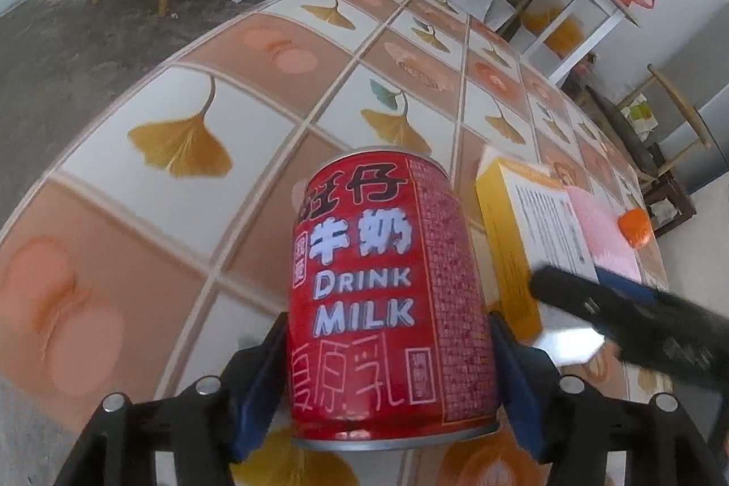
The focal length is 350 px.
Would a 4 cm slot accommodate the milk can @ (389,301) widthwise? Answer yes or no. no
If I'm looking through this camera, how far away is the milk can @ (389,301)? Approximately 85 mm.
